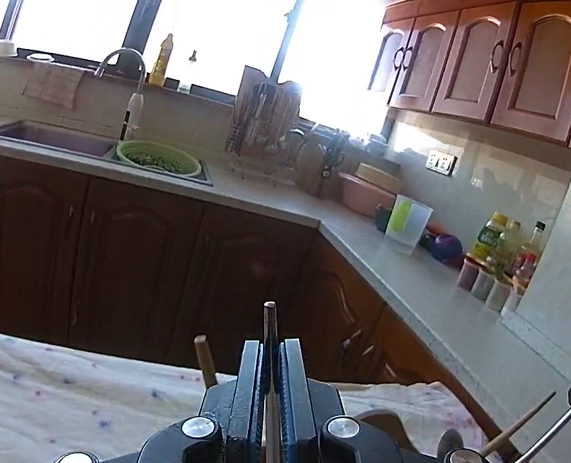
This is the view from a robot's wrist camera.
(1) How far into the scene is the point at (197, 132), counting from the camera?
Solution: 62.3 inches
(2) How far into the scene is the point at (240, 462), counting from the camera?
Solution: 2.7 inches
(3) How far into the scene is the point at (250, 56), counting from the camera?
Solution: 68.0 inches
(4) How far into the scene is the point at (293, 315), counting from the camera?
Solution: 50.3 inches
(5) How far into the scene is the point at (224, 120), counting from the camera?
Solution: 63.0 inches
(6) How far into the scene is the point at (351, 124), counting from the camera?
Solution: 75.5 inches
